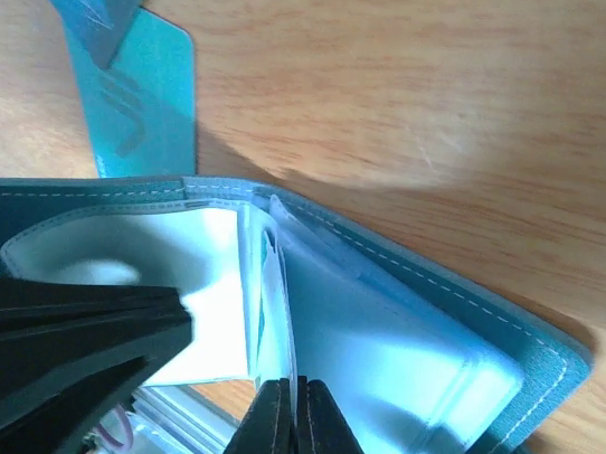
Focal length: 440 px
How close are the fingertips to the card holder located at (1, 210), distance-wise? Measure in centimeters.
9.0
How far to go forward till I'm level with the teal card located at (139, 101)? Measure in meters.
0.060
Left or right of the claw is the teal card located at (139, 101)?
left
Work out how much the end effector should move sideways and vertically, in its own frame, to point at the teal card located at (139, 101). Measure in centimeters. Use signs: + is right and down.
(-4.5, -5.5)
